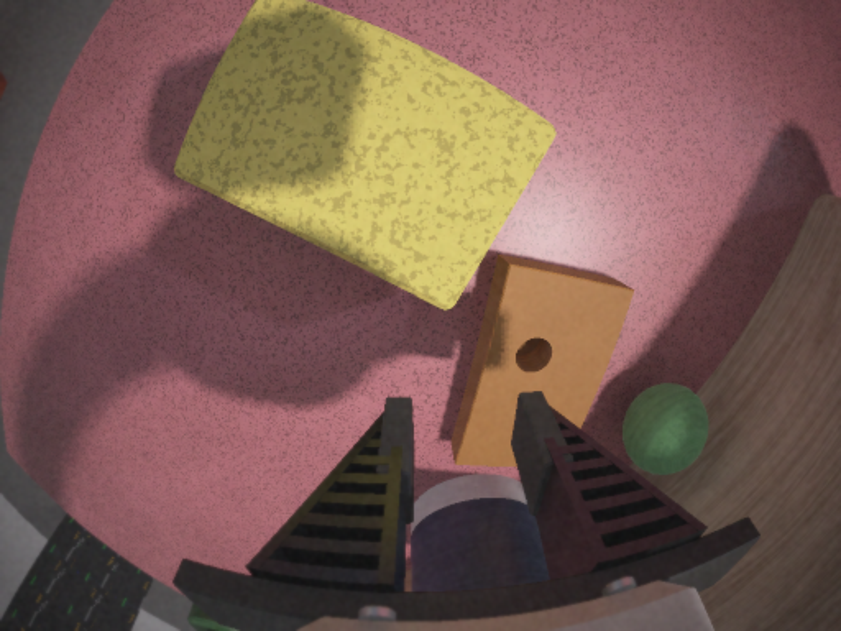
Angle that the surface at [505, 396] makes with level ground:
0°
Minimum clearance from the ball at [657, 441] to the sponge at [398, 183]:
95 mm
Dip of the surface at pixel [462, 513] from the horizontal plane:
90°
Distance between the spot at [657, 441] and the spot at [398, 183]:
130 mm
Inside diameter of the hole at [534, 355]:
13 mm
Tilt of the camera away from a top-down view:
22°
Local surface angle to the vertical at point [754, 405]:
0°
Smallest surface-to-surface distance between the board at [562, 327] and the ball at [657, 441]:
22 mm
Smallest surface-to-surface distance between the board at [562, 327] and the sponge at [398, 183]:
11 mm
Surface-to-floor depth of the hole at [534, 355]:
13 mm
